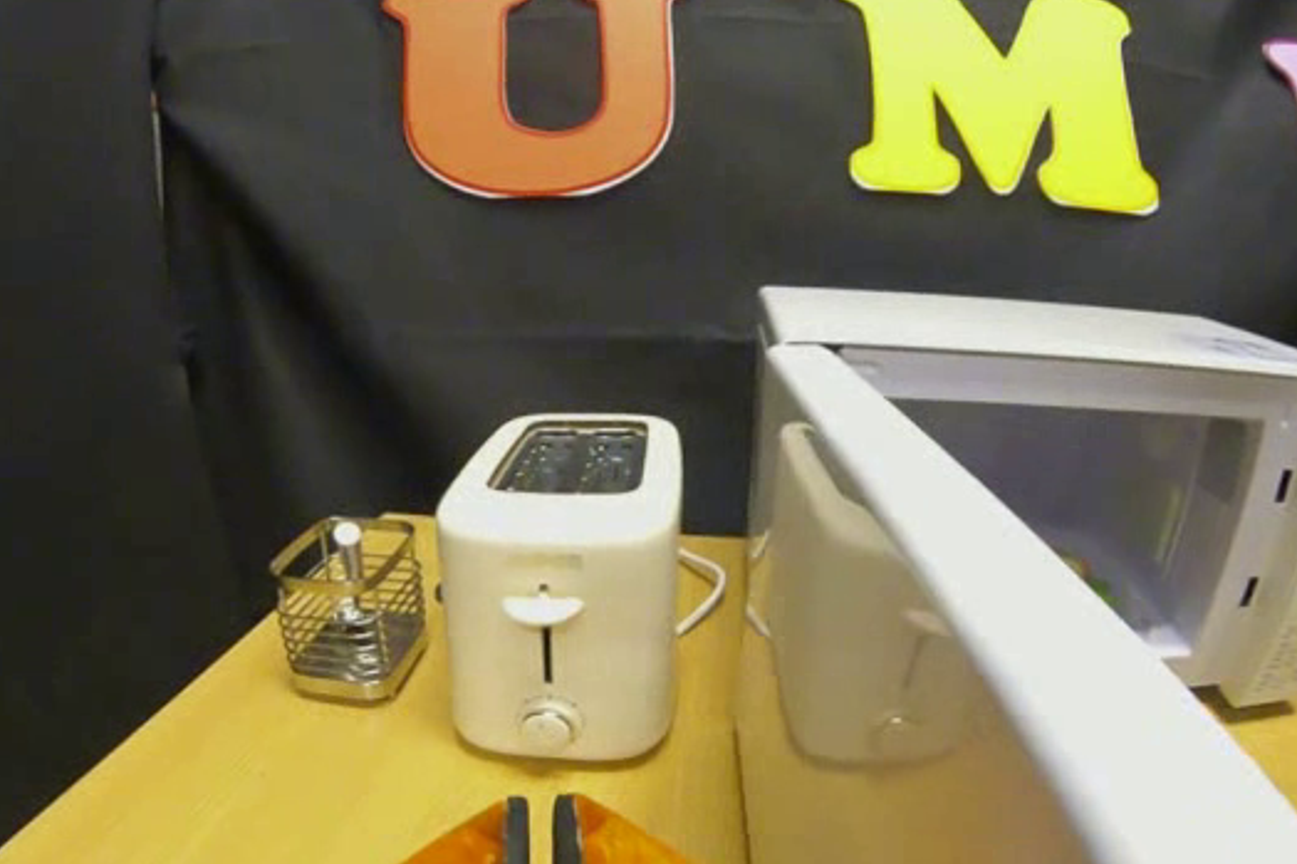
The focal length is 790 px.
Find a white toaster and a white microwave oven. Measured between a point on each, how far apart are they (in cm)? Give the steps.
White toaster: pixel (560, 498), depth: about 39.4 cm
White microwave oven: pixel (1068, 486), depth: about 50.8 cm
Offset in the image plane: about 38.0 cm
Depth offset = 50.8 - 39.4 = 11.4 cm
Distance = sqrt(offset in the image plane^2 + depth offset^2) = sqrt(38.0^2 + 11.4^2) = 39.7 cm
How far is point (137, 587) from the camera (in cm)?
74.9
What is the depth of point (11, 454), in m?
0.615
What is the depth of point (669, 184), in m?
0.718
